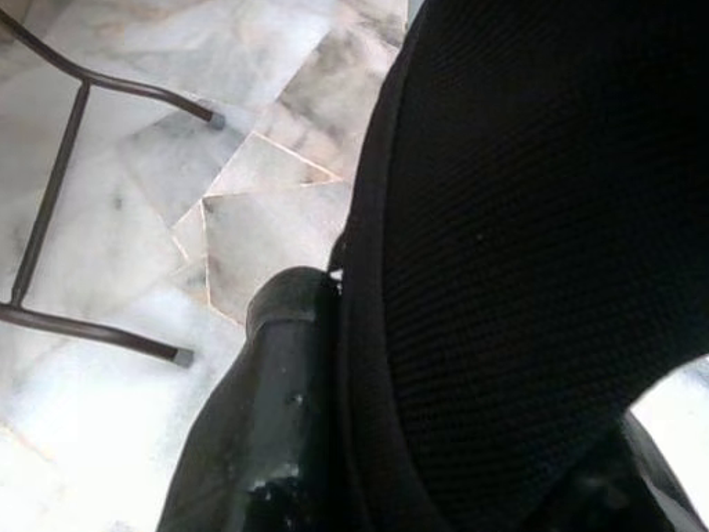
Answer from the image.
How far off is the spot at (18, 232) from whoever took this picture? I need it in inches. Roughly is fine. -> 34 inches.
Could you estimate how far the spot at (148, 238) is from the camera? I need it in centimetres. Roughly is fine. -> 87 centimetres.
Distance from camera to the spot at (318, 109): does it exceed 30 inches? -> Yep.
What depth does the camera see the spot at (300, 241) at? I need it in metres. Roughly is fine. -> 0.87 metres.
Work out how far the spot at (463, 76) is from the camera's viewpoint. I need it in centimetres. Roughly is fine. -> 6 centimetres.
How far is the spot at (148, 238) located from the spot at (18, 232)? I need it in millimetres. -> 208 millimetres.
